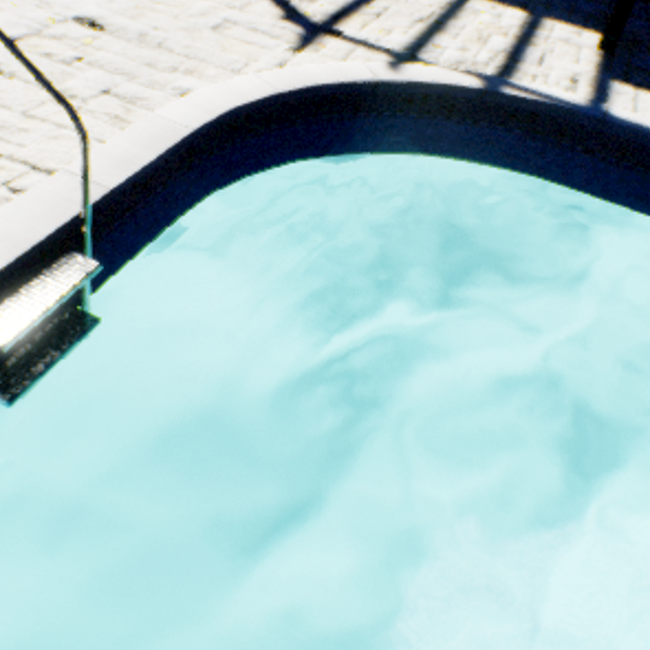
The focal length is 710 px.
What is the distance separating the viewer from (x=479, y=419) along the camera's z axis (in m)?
6.42

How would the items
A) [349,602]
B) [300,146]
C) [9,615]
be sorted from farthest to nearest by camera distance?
[300,146] > [349,602] > [9,615]

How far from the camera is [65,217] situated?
10.8 ft

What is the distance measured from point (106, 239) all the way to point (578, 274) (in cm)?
435

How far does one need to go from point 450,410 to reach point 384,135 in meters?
2.49

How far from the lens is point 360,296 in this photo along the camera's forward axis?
274 inches

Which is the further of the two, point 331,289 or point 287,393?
point 331,289

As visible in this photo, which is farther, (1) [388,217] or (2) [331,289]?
(2) [331,289]

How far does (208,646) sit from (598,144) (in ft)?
15.2

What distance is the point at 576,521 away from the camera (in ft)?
19.2

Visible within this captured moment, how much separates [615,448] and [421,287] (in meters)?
2.19

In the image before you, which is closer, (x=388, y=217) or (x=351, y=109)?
(x=351, y=109)

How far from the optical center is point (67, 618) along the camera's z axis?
15.0ft

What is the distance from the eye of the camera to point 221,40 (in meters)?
5.27

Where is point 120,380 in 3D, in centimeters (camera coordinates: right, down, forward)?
(-140, 35, 485)

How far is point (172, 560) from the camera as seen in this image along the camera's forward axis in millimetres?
4954

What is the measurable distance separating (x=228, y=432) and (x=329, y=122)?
2.59 meters

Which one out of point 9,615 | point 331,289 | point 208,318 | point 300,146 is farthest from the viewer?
point 331,289

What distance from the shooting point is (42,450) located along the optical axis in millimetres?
3820

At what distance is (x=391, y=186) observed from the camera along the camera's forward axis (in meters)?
6.07

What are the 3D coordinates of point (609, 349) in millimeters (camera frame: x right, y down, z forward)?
(2645, 178, 6792)

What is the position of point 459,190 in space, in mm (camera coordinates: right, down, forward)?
(1185, -1218, 6186)

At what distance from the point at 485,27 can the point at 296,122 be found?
111 inches
